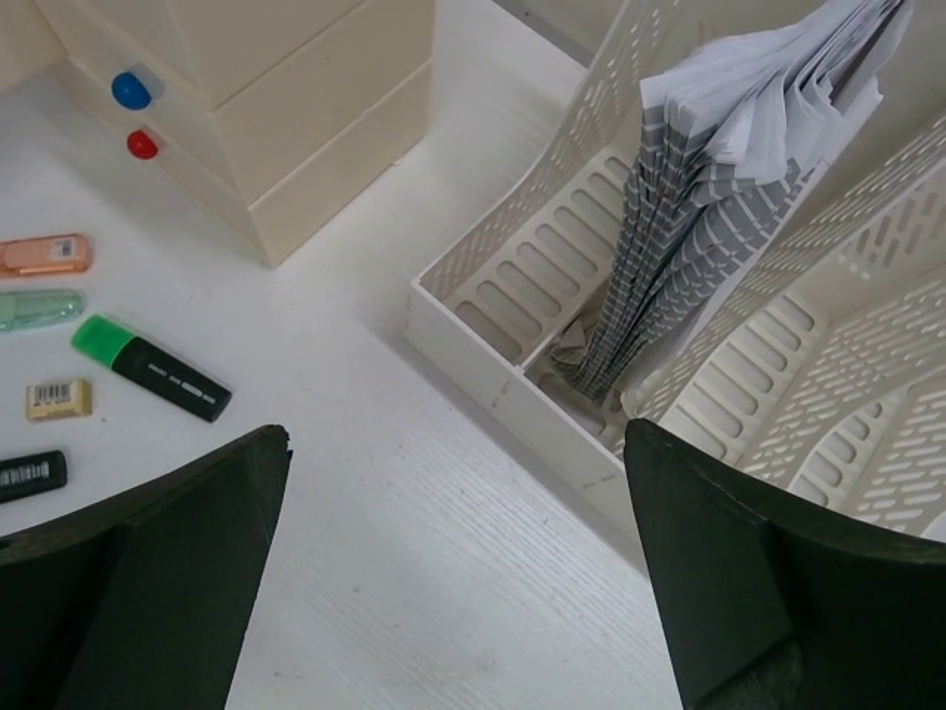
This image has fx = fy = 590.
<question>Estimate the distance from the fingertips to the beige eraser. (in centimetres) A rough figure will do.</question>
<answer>34 cm</answer>
